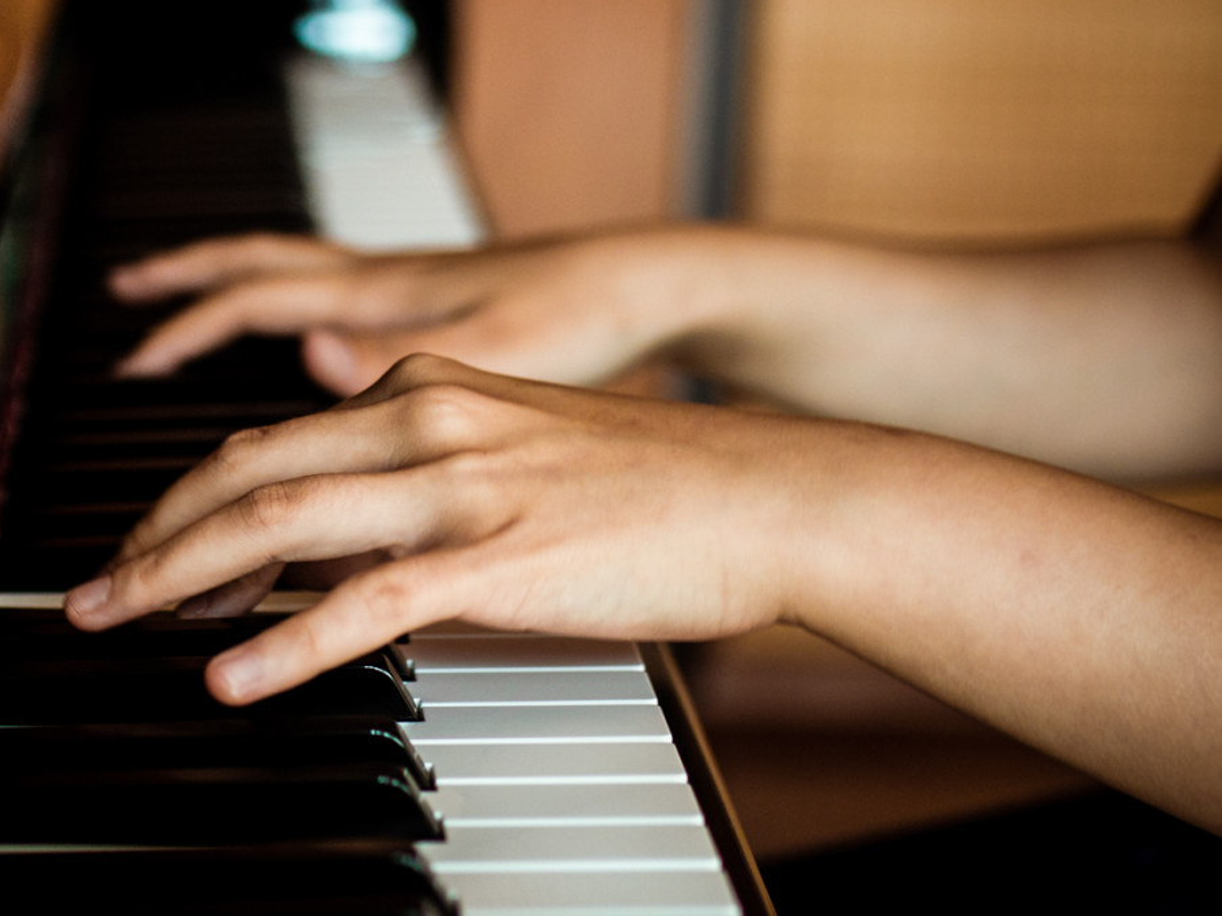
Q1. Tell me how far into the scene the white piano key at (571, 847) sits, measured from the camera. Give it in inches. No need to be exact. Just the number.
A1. 16

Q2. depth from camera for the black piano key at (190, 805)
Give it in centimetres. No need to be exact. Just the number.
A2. 40

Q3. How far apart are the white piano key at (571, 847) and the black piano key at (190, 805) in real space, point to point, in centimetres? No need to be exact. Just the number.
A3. 7

